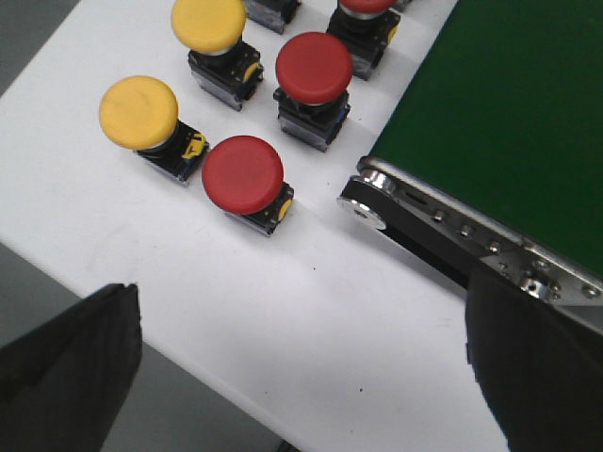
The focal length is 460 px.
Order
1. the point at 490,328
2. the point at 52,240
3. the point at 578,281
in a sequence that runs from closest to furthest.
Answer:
1. the point at 490,328
2. the point at 578,281
3. the point at 52,240

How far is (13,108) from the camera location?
30.7 cm

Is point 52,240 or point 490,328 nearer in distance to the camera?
point 490,328

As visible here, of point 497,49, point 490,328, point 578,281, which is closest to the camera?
point 490,328

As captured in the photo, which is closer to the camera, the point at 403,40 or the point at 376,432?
the point at 376,432

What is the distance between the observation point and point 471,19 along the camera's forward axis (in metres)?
0.237

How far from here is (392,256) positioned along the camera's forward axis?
0.279m

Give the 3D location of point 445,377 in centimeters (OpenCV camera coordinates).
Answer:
(8.1, 9.7, 26.3)

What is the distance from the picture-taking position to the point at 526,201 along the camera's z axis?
8.41 inches

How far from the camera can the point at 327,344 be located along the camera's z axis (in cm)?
26.8

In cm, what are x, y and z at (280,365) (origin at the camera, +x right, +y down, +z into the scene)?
(-1.3, 9.2, 26.5)

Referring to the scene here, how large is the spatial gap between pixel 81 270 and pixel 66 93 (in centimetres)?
11.9

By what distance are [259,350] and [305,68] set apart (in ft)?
0.521

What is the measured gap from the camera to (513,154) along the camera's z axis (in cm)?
21.9

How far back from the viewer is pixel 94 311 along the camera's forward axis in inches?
3.20

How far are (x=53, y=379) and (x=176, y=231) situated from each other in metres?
0.222

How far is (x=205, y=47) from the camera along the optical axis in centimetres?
23.4

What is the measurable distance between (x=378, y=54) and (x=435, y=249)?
0.129 metres

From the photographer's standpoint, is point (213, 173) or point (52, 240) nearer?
point (213, 173)

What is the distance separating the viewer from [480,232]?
0.218 meters

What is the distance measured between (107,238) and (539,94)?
253 millimetres

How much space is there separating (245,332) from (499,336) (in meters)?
0.199

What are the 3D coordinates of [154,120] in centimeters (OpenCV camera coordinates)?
(-7.2, -4.1, 22.4)
